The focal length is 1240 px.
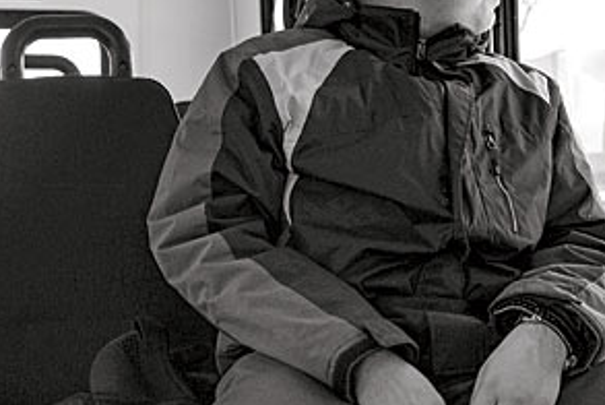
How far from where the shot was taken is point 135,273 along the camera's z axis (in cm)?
235

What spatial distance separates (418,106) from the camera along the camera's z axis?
6.58 feet

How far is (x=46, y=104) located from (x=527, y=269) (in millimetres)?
963

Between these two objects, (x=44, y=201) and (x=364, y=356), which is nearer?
(x=364, y=356)

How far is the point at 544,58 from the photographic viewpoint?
118 inches

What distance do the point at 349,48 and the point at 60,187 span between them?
646 millimetres

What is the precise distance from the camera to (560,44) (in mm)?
2932

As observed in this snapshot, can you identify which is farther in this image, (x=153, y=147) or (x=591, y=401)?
(x=153, y=147)

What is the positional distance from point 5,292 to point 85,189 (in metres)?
0.26

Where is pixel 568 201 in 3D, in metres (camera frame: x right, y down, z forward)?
(0.44, 0.00, 2.12)

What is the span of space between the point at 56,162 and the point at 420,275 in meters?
0.79

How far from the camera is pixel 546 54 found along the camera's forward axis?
2.99 meters

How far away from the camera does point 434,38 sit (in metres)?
2.11

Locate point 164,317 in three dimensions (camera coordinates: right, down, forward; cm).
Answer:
(-26, 22, 234)

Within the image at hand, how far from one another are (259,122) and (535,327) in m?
0.54

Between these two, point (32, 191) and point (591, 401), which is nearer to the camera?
point (591, 401)

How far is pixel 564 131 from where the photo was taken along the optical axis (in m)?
2.16

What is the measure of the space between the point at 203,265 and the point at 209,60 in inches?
148

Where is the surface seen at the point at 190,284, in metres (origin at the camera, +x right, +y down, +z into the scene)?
(-0.18, 0.13, 1.96)

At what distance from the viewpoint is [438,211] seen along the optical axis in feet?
6.37

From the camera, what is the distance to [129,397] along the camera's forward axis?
2.12m
